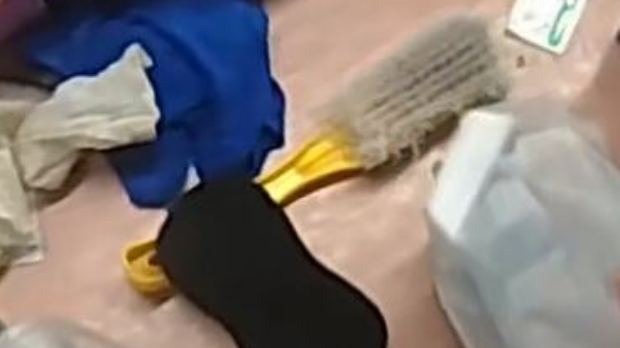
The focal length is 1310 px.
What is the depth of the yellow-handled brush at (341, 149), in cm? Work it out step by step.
Edges: (131, 284), (497, 40)
Real span parallel to the image plane ≈ 23.0 cm
Apparent span = √((497 − 131)² + (284 − 40)²) = 440 px
Depth = focal length × real span / apparent span = 1310 × 23.0 / 440 = 68.5 cm
